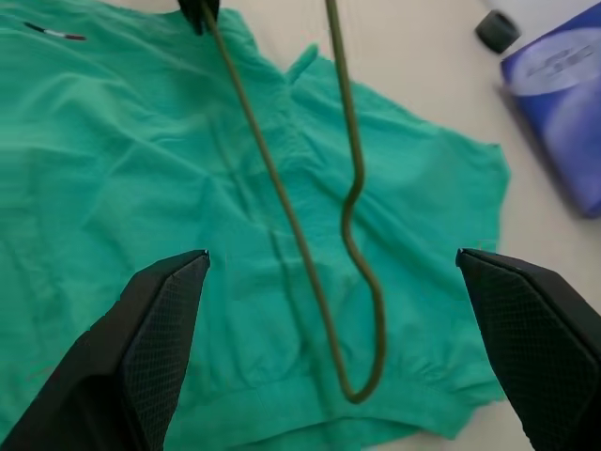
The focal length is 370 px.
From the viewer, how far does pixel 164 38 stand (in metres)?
0.283

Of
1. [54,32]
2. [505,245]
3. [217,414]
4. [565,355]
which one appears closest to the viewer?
[565,355]

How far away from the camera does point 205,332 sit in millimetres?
193

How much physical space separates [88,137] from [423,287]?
24.2 centimetres

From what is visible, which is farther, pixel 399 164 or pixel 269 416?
pixel 399 164

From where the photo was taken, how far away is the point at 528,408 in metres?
0.073

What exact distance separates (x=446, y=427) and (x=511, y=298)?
0.647ft

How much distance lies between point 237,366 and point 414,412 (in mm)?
117

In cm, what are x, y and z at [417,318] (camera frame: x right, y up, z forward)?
(8.4, -6.4, 25.4)

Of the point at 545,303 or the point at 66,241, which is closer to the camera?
the point at 545,303

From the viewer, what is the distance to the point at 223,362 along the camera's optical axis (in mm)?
190

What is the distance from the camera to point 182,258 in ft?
0.303

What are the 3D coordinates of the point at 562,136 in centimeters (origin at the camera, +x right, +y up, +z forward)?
(31.8, 10.5, 43.7)

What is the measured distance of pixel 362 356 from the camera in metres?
0.226

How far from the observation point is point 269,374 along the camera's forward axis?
0.198 metres

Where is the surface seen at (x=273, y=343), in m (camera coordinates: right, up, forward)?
(-0.012, -0.065, 0.202)

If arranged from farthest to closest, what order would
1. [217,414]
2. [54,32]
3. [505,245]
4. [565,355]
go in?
1. [505,245]
2. [54,32]
3. [217,414]
4. [565,355]

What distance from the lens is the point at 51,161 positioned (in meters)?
0.204

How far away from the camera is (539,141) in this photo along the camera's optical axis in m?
0.471

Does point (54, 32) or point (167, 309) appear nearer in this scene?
point (167, 309)

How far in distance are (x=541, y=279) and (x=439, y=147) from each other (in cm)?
30.9

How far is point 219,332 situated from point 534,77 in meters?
0.489

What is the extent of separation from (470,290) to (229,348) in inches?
5.23
